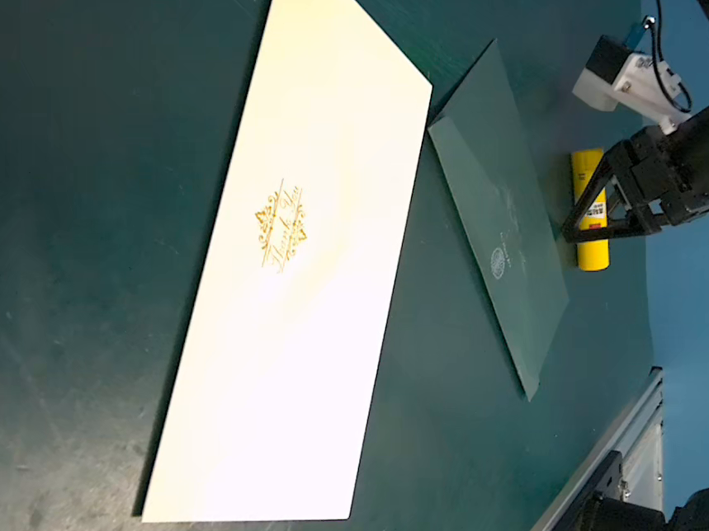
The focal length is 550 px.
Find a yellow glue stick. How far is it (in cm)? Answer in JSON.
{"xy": [585, 161], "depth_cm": 46.6}
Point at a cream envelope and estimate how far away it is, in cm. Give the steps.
Location: (261, 442)
Edges: (244, 520), (360, 7)
Apparent span = sqrt((360 - 244)**2 + (520 - 7)**2) = 526 px
Real span ~ 21.4 cm
Depth = focal length * real span / apparent span = 550 * 21.4 / 526 = 22.4 cm
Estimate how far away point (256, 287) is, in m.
0.218
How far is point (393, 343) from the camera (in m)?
0.289
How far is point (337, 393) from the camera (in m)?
0.257
